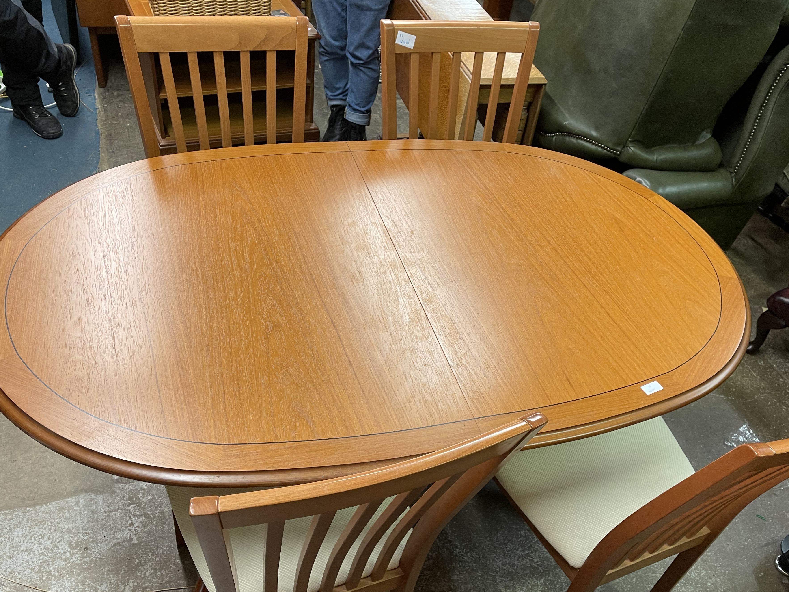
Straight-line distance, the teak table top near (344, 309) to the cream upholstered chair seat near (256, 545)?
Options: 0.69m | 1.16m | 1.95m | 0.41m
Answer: 0.41m
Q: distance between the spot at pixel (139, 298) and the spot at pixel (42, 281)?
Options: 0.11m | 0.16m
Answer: 0.16m
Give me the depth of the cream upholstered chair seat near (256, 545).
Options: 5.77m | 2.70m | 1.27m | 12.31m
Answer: 1.27m
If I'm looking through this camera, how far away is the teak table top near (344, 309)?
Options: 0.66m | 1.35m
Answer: 1.35m
